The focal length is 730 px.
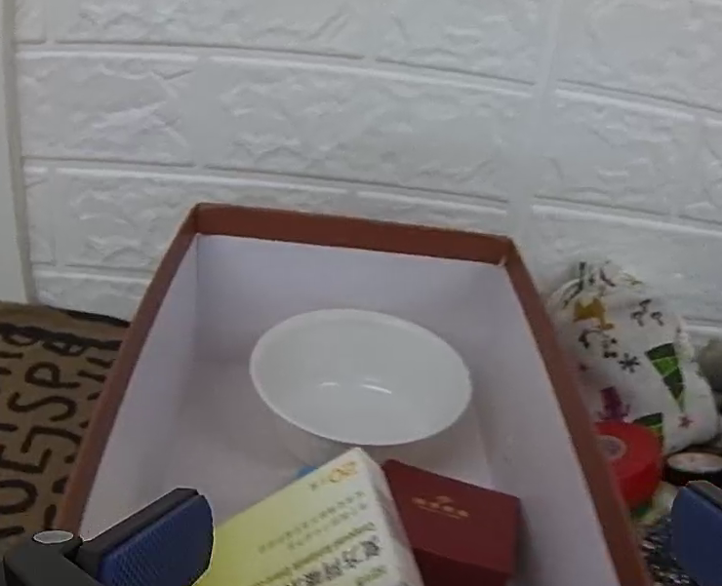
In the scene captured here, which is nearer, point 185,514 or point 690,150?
point 185,514

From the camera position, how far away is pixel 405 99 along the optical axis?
0.417 meters

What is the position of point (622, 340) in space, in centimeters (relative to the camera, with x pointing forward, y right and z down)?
(42.0, 15.7, 2.8)

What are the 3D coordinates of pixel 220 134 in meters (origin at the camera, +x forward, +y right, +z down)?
(0.429, -0.085, -0.096)

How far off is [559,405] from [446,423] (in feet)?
0.266

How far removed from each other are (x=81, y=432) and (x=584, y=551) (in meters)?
0.276

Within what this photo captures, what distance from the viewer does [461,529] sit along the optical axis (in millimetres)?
289

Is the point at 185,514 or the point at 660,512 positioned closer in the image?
the point at 185,514

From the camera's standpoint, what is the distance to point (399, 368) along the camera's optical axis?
42.2cm

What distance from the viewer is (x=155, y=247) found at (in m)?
0.465

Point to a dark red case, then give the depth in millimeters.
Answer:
(461, 535), 285 millimeters

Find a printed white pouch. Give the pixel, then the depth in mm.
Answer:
(631, 340), 419 mm

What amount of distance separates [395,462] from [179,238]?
6.23 inches

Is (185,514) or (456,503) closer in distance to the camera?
(185,514)

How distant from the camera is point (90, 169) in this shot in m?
0.440

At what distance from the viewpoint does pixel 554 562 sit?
276 millimetres

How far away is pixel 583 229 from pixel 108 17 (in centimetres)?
32.4

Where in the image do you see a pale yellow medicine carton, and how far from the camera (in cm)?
(309,565), 24.7 cm

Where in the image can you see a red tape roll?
(626, 452)

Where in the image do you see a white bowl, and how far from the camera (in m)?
[363,379], 0.427 m

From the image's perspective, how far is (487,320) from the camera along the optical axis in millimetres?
424

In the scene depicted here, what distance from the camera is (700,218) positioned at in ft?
1.469
